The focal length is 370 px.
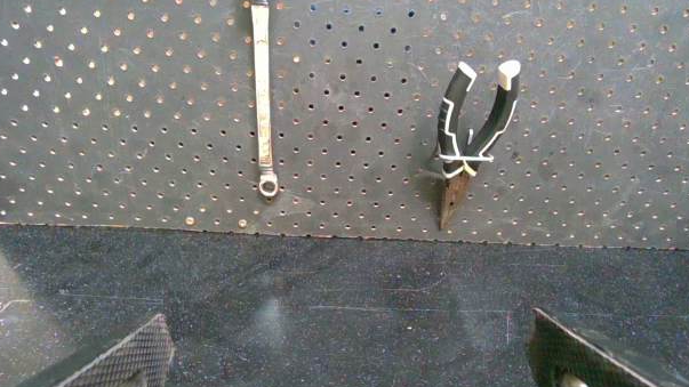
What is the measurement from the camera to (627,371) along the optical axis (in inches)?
2.51

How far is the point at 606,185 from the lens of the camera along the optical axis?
362 mm

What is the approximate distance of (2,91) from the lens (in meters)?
0.31

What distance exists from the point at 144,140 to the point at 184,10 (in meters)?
0.12

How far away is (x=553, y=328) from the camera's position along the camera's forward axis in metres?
0.08

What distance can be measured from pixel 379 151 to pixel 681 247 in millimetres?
339

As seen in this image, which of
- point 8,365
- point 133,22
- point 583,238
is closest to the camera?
point 8,365

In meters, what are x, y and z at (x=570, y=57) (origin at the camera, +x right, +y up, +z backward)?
(0.191, 0.115, -0.313)

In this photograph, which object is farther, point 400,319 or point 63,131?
point 63,131

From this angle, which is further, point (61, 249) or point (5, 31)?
point (61, 249)

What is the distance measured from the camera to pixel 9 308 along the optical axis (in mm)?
279

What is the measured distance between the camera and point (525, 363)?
0.865 ft

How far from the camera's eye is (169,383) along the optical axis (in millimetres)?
235

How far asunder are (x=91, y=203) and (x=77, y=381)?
354mm

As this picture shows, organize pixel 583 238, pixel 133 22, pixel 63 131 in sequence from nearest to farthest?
pixel 133 22 → pixel 63 131 → pixel 583 238

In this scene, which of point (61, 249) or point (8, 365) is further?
point (61, 249)

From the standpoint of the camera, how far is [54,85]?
31.3cm

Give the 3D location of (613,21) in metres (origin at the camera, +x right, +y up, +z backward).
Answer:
(0.218, 0.140, -0.303)

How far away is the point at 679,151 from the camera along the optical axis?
0.35 meters

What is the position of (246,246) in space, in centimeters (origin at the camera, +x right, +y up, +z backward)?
(-9.6, -5.1, -36.0)

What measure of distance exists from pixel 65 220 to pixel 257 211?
19.6 centimetres

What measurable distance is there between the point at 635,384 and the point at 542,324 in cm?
2.5

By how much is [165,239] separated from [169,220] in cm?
1.9
